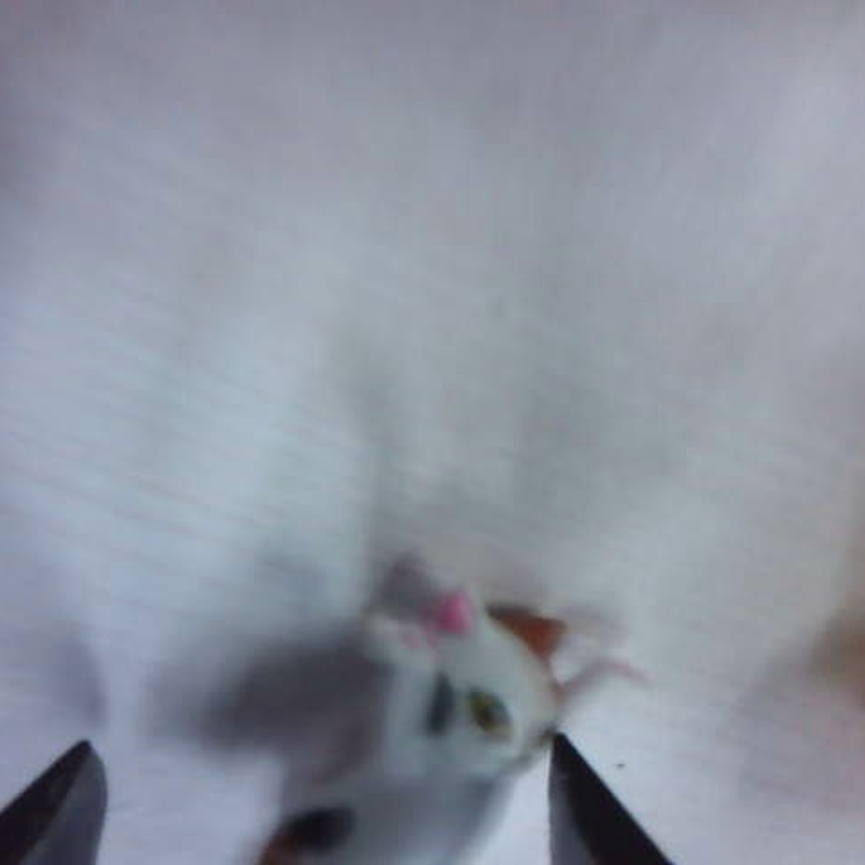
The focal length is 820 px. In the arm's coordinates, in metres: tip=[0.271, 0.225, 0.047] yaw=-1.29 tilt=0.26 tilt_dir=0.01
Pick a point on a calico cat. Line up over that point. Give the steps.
Calico cat: pixel (473, 703)
Where the gripper would land: (336, 676)
Error right in the picture ≈ 0.018 m
Error up in the picture ≈ -0.002 m
Picture right, in the arm's axes = (cos(yaw), sin(yaw)) = (cos(-1.29), sin(-1.29)) = (0.277, -0.961)
Picture up, in the arm's axes = (-sin(yaw), cos(yaw)) = (0.961, 0.277)
Move = error right × picture right + error up × picture up = 0.018 × (0.277, -0.961) + (-0.002) × (0.961, 0.277) = (0.003, -0.018) m
New position = tip + move = (0.271, 0.225) + (0.003, -0.018) = (0.274, 0.207) m
Length of the move = √(0.003² + (-0.018)²) = 0.018 m
Lined up already (within 0.02 m)? 0.018 < 0.02, so yes
